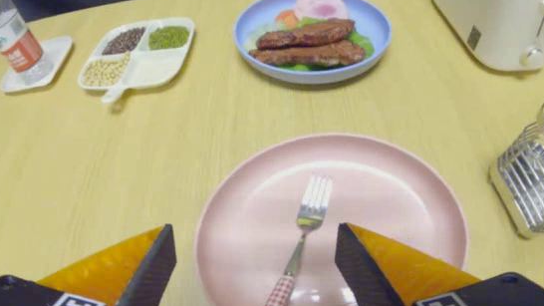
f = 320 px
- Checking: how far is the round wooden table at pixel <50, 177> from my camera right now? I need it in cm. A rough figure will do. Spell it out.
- twenty-nine centimetres
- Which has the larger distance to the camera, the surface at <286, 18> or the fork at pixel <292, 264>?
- the surface at <286, 18>
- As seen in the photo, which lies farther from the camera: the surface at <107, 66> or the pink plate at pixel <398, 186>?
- the surface at <107, 66>
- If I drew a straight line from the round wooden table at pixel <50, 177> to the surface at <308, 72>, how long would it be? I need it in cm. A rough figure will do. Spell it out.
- thirty-two centimetres
